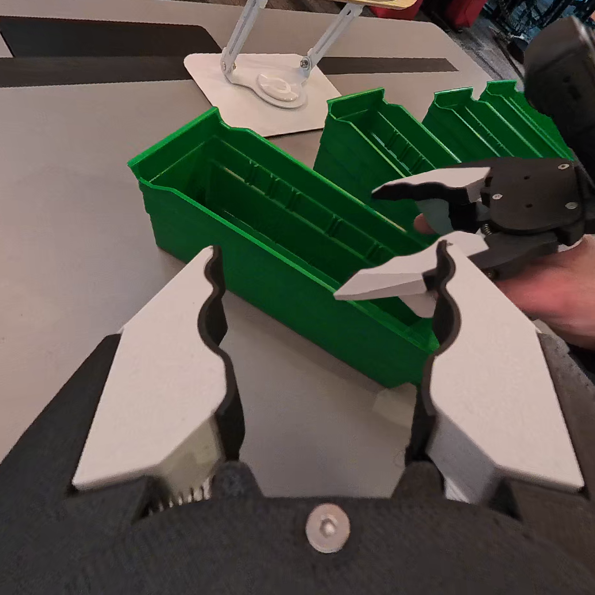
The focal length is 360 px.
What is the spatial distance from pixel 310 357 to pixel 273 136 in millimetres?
307

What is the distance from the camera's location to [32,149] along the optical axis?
1.184ft

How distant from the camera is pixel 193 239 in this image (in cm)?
30.2

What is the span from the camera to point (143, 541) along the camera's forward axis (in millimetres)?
52

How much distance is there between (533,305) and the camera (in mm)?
218

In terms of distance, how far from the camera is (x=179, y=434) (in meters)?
0.069

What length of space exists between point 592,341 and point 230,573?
276mm

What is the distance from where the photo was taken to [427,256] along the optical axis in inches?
8.31

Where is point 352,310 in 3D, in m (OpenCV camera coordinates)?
(0.044, 0.009, 0.270)

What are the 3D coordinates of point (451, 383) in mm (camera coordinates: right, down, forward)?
(33, 18, 73)

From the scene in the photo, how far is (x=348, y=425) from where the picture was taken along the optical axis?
1.060 ft

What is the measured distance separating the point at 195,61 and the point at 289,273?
401 mm

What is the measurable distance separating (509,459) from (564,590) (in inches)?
0.76

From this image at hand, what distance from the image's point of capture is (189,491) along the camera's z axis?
7.2cm

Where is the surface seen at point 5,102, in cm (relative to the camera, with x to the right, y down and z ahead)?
(-28.7, -19.7, 37.7)

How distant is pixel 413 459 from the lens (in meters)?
0.304
